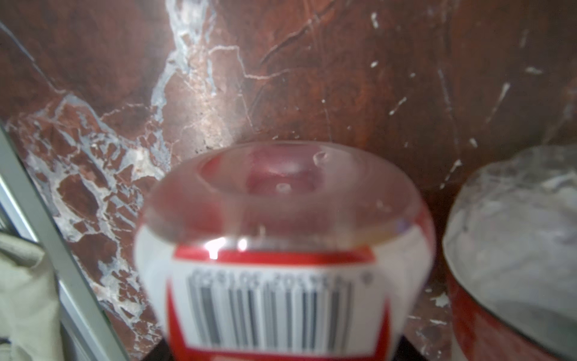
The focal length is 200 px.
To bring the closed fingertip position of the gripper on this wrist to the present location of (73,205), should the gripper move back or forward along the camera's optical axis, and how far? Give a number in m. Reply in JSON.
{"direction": "forward", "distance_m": 0.019}

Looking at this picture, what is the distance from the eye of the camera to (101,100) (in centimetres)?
9.2

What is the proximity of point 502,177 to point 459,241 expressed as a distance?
23 mm

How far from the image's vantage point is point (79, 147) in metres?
0.101

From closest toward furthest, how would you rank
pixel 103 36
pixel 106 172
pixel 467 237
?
pixel 467 237
pixel 103 36
pixel 106 172

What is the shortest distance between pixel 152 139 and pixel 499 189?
13.4 centimetres

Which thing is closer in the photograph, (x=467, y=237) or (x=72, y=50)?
(x=467, y=237)

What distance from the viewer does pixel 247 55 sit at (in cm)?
8.1

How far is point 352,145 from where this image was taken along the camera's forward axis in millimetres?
90

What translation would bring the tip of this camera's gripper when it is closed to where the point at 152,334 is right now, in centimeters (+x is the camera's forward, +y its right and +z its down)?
(5.2, -9.2, 5.3)

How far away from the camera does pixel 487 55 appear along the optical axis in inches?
2.95

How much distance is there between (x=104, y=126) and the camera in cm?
9.6

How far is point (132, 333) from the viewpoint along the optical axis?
0.148m

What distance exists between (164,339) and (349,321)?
0.057 m

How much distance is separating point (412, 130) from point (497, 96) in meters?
0.032

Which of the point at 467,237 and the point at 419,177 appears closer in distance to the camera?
the point at 467,237

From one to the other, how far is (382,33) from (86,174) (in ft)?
0.492

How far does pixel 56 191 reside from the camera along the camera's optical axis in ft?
0.364

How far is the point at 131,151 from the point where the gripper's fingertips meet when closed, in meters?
0.097

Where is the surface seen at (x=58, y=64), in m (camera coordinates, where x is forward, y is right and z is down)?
(0.088, -0.097, -0.048)

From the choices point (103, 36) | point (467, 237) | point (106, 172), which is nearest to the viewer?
point (467, 237)

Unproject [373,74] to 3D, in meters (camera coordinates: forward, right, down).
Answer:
(0.080, 0.037, -0.040)

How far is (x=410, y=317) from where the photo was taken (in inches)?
4.77

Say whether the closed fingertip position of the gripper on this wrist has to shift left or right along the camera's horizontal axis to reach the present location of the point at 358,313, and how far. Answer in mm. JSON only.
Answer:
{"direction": "right", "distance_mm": 20}

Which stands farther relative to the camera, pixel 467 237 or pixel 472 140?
pixel 472 140

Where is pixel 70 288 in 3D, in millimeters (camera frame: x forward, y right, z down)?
(138, -143, 68)
